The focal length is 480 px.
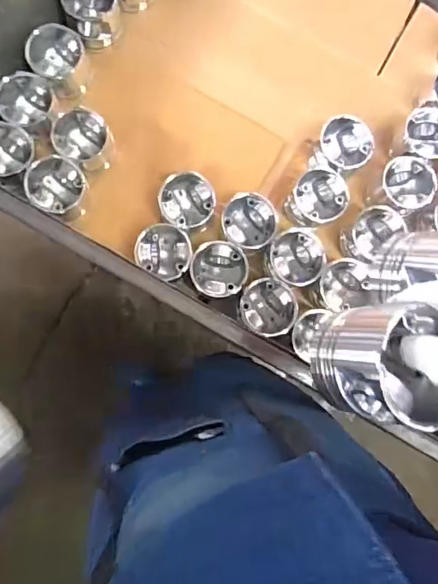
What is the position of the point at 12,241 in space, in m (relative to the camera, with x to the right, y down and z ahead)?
(-0.610, -0.153, 1.404)

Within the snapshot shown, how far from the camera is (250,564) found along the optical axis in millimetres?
242

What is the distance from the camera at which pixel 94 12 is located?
800 mm

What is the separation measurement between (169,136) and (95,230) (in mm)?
229

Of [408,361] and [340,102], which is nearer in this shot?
[408,361]

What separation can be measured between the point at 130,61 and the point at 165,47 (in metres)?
0.08

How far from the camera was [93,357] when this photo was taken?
51.54 inches

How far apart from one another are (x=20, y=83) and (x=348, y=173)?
1.902 feet

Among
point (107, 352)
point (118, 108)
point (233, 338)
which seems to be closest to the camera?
point (233, 338)

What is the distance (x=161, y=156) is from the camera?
2.886 ft

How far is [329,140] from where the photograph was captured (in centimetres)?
84.3

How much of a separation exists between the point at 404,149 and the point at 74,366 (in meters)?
0.97

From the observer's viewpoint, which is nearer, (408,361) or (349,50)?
(408,361)

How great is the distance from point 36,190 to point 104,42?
0.32 m

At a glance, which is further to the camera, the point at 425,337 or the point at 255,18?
the point at 255,18

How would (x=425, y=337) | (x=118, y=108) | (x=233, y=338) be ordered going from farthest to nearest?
(x=118, y=108), (x=233, y=338), (x=425, y=337)

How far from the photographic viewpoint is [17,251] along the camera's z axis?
1413 mm

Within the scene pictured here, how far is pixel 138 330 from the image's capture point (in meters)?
1.31

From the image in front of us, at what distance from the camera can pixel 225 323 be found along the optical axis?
1.908 ft

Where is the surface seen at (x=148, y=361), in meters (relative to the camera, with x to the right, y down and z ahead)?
(-0.195, 0.189, 1.328)

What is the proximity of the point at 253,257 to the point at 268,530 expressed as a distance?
2.044 ft

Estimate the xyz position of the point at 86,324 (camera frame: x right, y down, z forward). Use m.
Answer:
(-0.355, 0.085, 1.288)

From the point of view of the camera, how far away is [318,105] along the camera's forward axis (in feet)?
3.08
